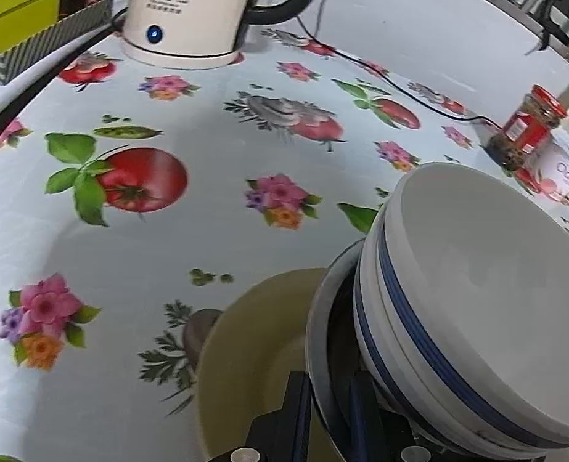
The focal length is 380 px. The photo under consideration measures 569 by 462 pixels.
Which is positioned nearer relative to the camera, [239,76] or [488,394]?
[488,394]

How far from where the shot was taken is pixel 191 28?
34.5 cm

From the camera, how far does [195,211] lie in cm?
25.2

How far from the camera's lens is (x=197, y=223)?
24.6 centimetres

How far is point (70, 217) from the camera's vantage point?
218mm

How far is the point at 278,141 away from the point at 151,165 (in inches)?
4.62

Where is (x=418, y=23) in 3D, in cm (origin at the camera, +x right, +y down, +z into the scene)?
(23.3, -39.9, 60.2)

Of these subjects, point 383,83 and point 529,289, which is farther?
point 383,83

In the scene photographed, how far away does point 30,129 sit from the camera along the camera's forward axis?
0.255 metres

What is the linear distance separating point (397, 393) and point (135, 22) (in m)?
0.417

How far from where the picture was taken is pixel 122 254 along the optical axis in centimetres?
21.3

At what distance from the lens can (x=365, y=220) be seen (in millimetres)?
301

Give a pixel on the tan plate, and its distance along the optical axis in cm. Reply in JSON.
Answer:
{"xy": [256, 360], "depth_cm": 16.8}

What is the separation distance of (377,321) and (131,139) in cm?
25.2

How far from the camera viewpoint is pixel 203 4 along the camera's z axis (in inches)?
12.92

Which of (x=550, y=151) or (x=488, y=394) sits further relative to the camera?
(x=550, y=151)

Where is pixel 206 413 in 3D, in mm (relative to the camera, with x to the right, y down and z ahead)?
(-34, 73, 141)

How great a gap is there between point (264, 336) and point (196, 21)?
0.326 metres

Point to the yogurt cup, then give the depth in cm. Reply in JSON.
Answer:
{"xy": [566, 172], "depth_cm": 47.0}
